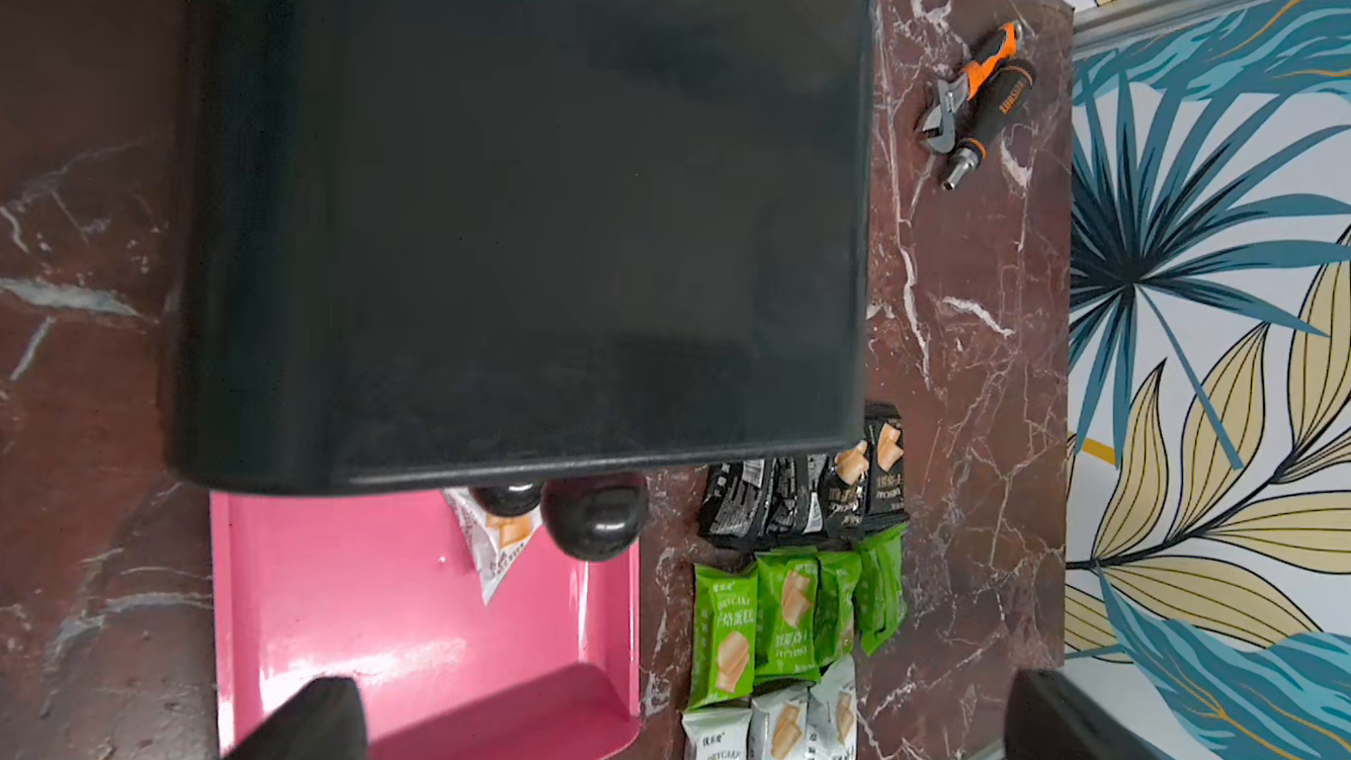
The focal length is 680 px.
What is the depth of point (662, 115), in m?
0.174
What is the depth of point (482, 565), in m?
0.301
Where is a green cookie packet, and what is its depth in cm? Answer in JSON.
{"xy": [877, 600], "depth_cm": 49.7}
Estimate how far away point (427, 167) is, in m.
0.142
